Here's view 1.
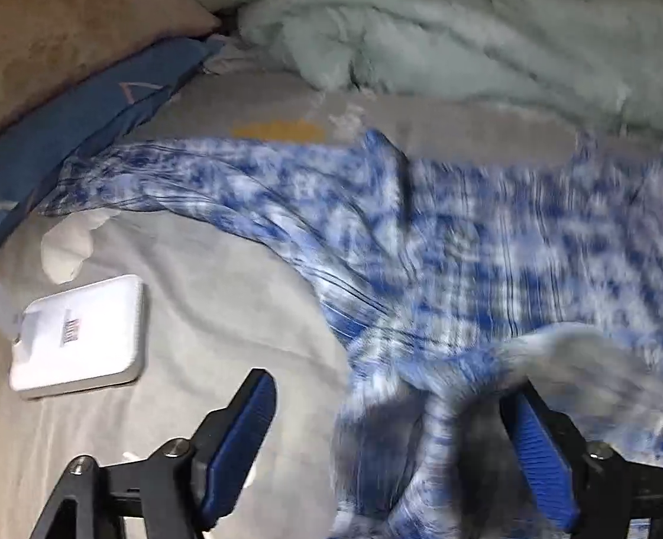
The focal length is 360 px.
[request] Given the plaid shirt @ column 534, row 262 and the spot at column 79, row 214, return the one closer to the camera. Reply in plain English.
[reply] The plaid shirt @ column 534, row 262 and the spot at column 79, row 214 differ in depth, and the closer of them is the plaid shirt @ column 534, row 262.
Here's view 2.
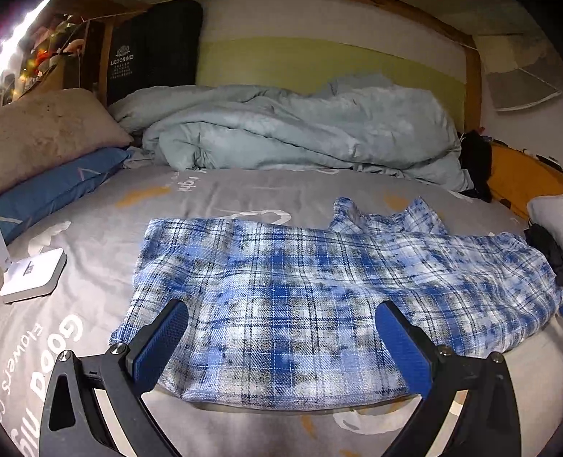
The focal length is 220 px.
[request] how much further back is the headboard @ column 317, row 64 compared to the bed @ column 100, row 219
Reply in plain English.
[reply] The offset in depth of the headboard @ column 317, row 64 relative to the bed @ column 100, row 219 is 47.4 cm.
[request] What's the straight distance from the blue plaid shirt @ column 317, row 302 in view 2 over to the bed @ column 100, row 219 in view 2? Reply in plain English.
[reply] A string stretched from the blue plaid shirt @ column 317, row 302 in view 2 to the bed @ column 100, row 219 in view 2 would measure 41.7 cm.
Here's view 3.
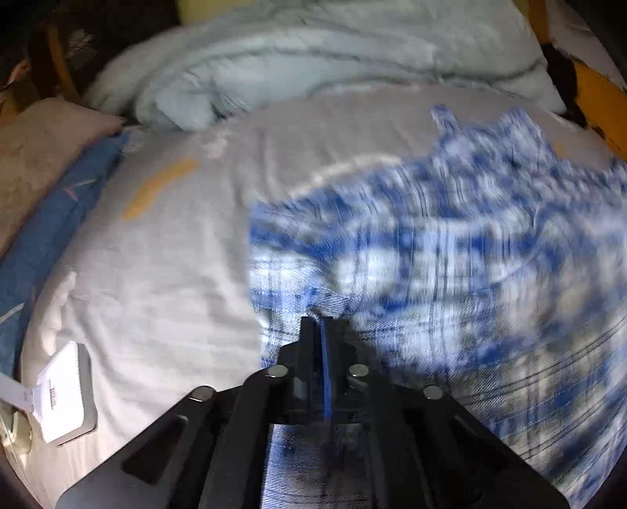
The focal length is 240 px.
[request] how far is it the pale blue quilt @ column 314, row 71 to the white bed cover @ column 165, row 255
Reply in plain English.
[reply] In the real scene, the pale blue quilt @ column 314, row 71 and the white bed cover @ column 165, row 255 are separated by 39.3 cm, point to point.
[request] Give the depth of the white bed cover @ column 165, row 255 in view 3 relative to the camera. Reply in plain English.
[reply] Relative to the camera, the white bed cover @ column 165, row 255 in view 3 sits at a depth of 19.0 cm.
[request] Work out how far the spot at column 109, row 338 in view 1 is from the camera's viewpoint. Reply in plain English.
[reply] The spot at column 109, row 338 in view 1 appears at a camera distance of 22.9 cm.
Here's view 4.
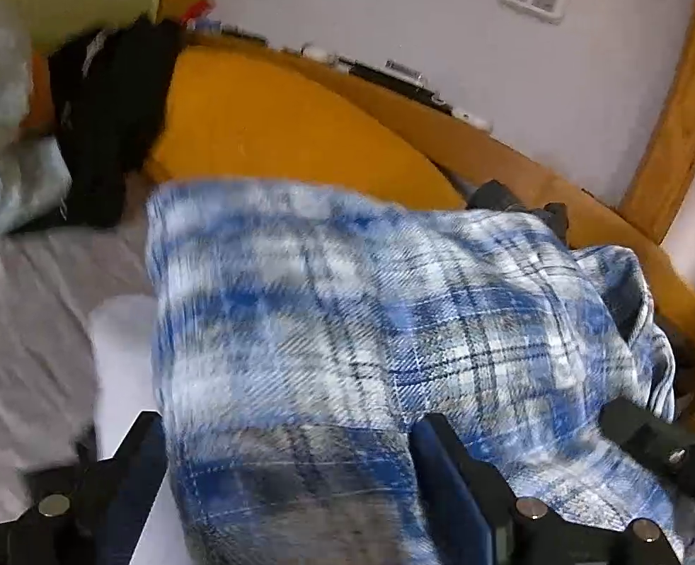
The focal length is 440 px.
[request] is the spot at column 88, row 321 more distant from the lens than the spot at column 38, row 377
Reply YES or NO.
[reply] YES
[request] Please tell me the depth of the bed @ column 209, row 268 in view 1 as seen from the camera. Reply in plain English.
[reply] By my estimate, the bed @ column 209, row 268 in view 1 is 28.3 cm from the camera.
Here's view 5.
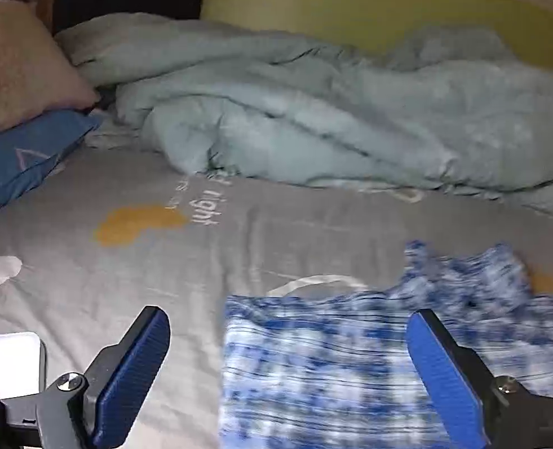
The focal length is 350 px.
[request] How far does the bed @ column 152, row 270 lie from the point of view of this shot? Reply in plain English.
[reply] From the lens, the bed @ column 152, row 270 is about 39.7 cm away.
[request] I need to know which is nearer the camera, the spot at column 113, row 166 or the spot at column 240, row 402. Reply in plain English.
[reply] Weighing the spot at column 113, row 166 against the spot at column 240, row 402 for camera distance, the nearer is the spot at column 240, row 402.
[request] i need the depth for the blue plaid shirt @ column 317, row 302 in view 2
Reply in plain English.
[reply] From the lens, the blue plaid shirt @ column 317, row 302 in view 2 is about 15.3 cm away.
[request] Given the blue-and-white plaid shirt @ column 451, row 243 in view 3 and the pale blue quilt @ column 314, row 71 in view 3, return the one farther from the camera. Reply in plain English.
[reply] From the camera's viewpoint, the farther of the blue-and-white plaid shirt @ column 451, row 243 in view 3 and the pale blue quilt @ column 314, row 71 in view 3 is the pale blue quilt.
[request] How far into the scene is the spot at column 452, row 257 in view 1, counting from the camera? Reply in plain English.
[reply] Measured from the camera, the spot at column 452, row 257 in view 1 is 28.3 cm away.
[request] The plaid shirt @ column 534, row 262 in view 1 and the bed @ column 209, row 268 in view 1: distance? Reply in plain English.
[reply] A string stretched from the plaid shirt @ column 534, row 262 in view 1 to the bed @ column 209, row 268 in view 1 would measure 27.2 cm.
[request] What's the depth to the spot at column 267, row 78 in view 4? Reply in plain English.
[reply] The camera is separated from the spot at column 267, row 78 in view 4 by 55.8 cm.
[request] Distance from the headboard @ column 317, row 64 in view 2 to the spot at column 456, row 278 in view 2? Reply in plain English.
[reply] The estimated distance from the headboard @ column 317, row 64 in view 2 to the spot at column 456, row 278 in view 2 is 101.0 cm.
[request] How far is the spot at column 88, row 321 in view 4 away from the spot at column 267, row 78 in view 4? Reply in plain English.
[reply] distance from the spot at column 88, row 321 in view 4 to the spot at column 267, row 78 in view 4 is roughly 40.7 cm
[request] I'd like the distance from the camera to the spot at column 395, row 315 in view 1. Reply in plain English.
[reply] The spot at column 395, row 315 in view 1 appears at a camera distance of 23.8 cm.
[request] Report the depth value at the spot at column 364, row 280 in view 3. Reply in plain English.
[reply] The distance from the camera to the spot at column 364, row 280 in view 3 is 13.1 cm.
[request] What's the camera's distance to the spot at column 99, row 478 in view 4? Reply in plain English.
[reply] The range from the camera to the spot at column 99, row 478 in view 4 is 7.1 cm.
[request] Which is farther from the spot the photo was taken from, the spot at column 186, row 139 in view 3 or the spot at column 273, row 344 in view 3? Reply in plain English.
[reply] Seen from the camera, of the spot at column 186, row 139 in view 3 and the spot at column 273, row 344 in view 3 the further one is the spot at column 186, row 139 in view 3.
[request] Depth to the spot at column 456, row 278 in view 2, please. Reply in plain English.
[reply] The spot at column 456, row 278 in view 2 has a depth from the camera of 16.9 cm.
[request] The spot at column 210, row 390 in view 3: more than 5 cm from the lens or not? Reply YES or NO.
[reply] YES
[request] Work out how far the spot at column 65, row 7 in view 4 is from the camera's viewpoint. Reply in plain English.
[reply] Measured from the camera, the spot at column 65, row 7 in view 4 is 62.5 cm away.
